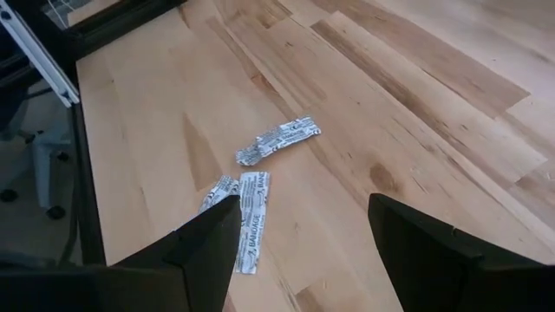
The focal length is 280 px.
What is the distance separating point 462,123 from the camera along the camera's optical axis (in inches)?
9.66

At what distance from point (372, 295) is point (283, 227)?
8.4 cm

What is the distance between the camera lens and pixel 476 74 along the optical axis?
267 millimetres

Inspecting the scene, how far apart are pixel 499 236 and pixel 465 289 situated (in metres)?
0.180

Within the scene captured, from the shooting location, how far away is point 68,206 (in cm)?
133.2

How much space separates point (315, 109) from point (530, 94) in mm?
190

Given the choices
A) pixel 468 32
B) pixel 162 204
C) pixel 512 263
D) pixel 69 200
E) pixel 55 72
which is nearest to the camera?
pixel 512 263

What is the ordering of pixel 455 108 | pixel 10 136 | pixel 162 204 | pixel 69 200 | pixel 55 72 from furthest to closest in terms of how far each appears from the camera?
1. pixel 10 136
2. pixel 69 200
3. pixel 55 72
4. pixel 162 204
5. pixel 455 108

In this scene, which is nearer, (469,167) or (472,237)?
(472,237)

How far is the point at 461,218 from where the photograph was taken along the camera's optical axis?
0.207 metres

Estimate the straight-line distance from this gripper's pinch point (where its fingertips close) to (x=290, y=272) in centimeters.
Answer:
12.9

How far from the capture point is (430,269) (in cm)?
7.0

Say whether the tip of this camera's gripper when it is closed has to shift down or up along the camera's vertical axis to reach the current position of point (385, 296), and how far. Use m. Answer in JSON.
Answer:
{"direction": "down", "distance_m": 0.079}

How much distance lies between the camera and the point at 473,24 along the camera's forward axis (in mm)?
300

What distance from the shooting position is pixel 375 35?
0.327 metres

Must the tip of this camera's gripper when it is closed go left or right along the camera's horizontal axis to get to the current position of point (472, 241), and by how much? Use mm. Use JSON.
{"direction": "right", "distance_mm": 35}

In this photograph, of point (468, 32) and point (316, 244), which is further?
point (468, 32)

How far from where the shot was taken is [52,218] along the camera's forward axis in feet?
4.338

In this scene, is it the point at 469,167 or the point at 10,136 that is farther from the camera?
the point at 10,136

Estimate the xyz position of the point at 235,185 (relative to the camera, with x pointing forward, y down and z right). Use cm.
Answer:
(26.6, 2.8, -4.5)

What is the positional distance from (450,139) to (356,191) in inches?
3.69

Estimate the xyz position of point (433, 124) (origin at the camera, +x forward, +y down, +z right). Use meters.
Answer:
(0.252, -0.028, 0.135)

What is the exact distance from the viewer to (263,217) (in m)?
0.243

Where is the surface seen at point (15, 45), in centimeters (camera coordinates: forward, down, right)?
(44.0, -17.5, -42.5)

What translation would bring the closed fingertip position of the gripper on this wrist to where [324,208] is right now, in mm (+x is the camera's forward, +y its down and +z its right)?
(127, 26, 24)

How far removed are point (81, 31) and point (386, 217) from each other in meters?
0.574

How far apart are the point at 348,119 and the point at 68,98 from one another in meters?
0.394
